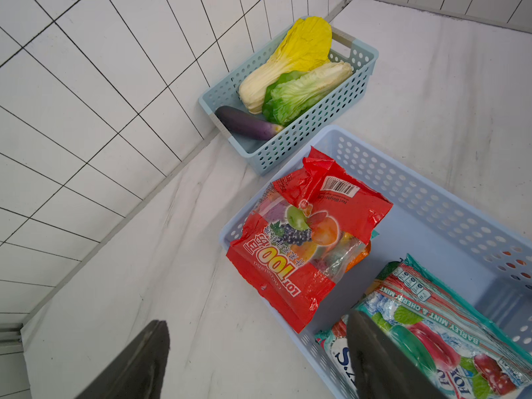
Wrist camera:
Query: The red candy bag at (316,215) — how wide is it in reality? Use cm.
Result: 12.3 centimeters.
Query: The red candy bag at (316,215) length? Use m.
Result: 0.177 meters.
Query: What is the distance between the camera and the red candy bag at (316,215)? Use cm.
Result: 26.3 centimeters.
